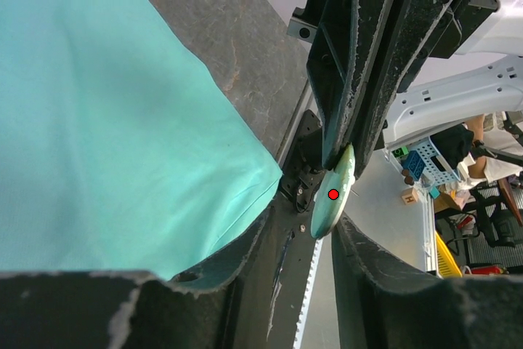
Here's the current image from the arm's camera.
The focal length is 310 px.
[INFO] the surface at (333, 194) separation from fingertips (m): 0.034
